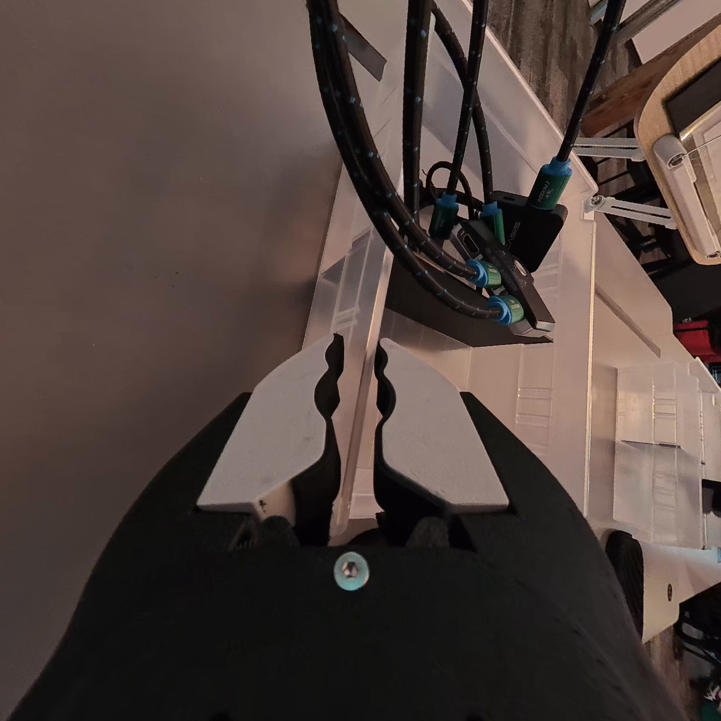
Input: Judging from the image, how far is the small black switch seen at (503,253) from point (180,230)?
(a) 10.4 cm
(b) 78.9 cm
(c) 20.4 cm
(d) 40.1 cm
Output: (c)
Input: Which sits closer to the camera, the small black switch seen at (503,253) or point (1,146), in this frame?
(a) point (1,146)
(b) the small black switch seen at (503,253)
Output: (a)
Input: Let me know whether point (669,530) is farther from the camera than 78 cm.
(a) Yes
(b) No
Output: (b)
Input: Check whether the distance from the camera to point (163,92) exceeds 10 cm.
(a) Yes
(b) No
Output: (a)
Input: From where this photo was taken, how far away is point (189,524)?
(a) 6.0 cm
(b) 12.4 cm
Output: (a)
